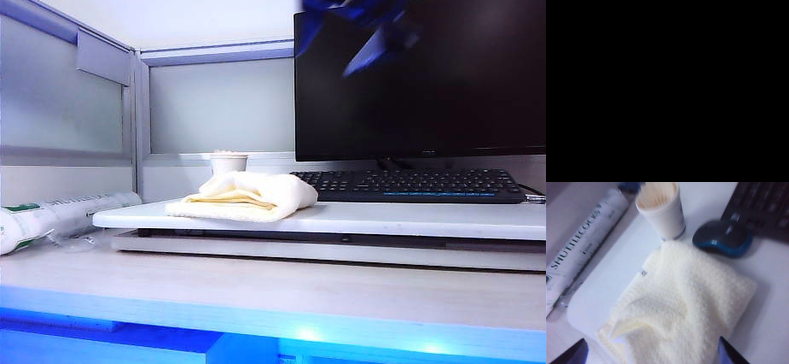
(1) Looking at this photo, what's the depth of the cloth at (686, 307)?
1. 0.116 metres
2. 0.220 metres
3. 0.061 metres
Solution: 2
(2) For my depth test, please say which of the dark mouse at (724, 239) and the point at (559, 352) is the farther object.
1. the point at (559, 352)
2. the dark mouse at (724, 239)
Solution: 1
(3) How far does the camera sit from the point at (636, 317)?
1. 0.119 metres
2. 0.167 metres
3. 0.085 metres
4. 0.234 metres
Solution: 4
(4) Tell me if the point at (652, 350) is beyond 0.5 metres from the camera.
1. Yes
2. No
Solution: 2
